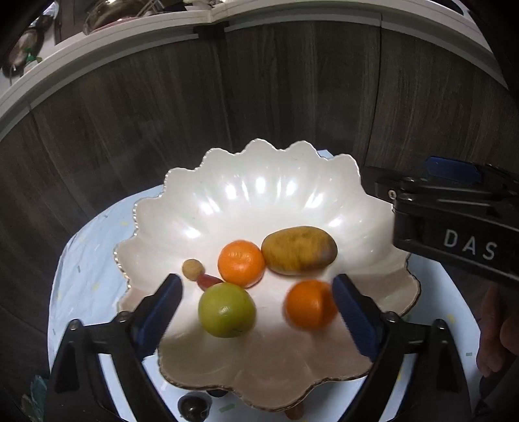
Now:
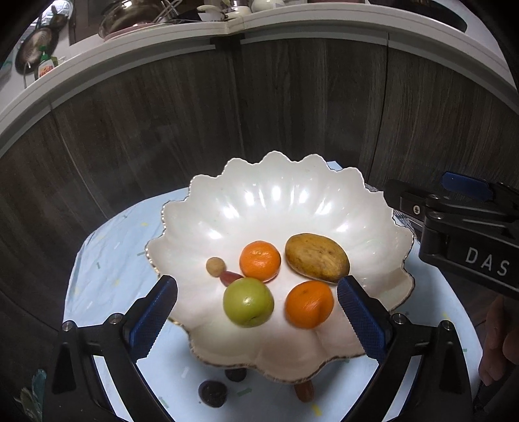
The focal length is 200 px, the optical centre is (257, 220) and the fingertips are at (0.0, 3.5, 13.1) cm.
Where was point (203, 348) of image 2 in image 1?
[173, 366]
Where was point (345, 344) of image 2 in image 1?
[337, 365]
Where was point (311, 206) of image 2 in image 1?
[300, 198]
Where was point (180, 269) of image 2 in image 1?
[154, 273]
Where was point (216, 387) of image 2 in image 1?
[195, 402]
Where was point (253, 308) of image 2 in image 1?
[231, 319]
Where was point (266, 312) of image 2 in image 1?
[247, 322]
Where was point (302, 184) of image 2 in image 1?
[289, 175]
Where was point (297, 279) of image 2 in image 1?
[284, 281]
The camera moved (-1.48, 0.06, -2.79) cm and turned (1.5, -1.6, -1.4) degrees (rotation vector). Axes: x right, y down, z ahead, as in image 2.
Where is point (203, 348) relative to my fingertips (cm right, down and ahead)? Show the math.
In image 1: (173, 366)
Lens distortion: too large to triangulate
Depth by eye: about 12.4 cm
Right of the camera: about -4.0 cm
Down from the camera: about 9.6 cm
From the fingertips = (right, down, depth) - fingertips = (-4.0, 9.6, 12.4) - (0.0, 3.5, 13.1) = (-4.0, 6.1, -0.7) cm
Between the fingers? no
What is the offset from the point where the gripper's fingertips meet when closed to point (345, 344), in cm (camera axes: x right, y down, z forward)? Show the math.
In image 1: (337, 365)
Lens distortion: too large to triangulate
Depth by eye: about 12.9 cm
Right of the camera: about 7.3 cm
Down from the camera: about 10.2 cm
From the fingertips = (right, down, depth) - fingertips = (7.3, 10.2, 12.9) - (0.0, 3.5, 13.1) = (7.3, 6.7, -0.2) cm
Between the fingers? no
